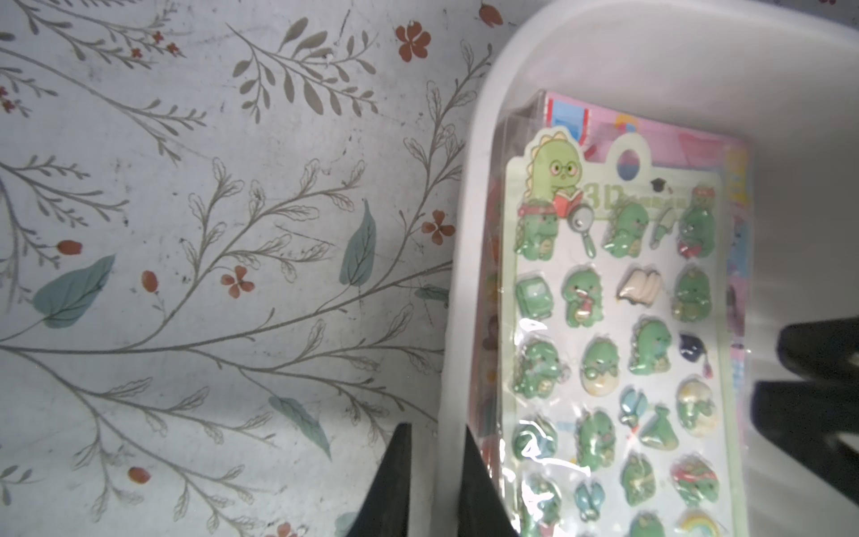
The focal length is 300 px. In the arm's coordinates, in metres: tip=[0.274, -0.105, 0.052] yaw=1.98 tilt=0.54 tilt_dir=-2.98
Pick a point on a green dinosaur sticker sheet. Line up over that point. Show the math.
Green dinosaur sticker sheet: at (618, 412)
Spot straight below the gripper: (429, 438)
Error right in the image ≈ 0.066 m
Error up in the image ≈ 0.004 m
Image right, in the arm's axes = (cos(yaw), sin(yaw)) = (cos(1.98), sin(1.98)) = (-0.398, 0.917)
Image up, in the arm's axes = (-sin(yaw), cos(yaw)) = (-0.917, -0.398)
Move = error right * image right + error up * image up = 0.066 * (-0.398, 0.917) + 0.004 * (-0.917, -0.398) = (-0.030, 0.059) m
Target = tip + move = (0.274, -0.105) + (-0.030, 0.059) = (0.244, -0.046) m
Distance to move = sqrt((-0.030)^2 + 0.059^2) = 0.066 m
Lined up before the move (within 0.02 m)? 0.066 >= 0.02, so no
